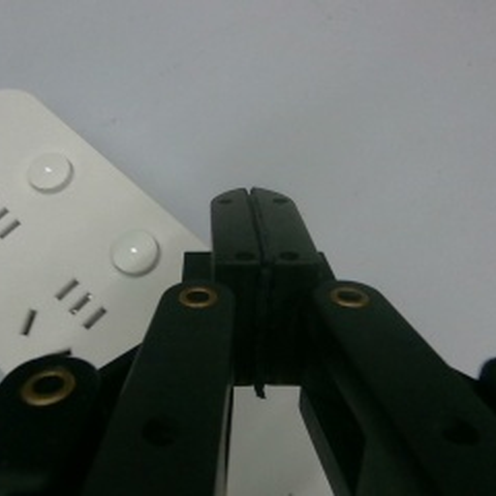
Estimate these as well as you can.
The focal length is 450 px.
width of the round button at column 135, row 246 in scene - 0.6 inches
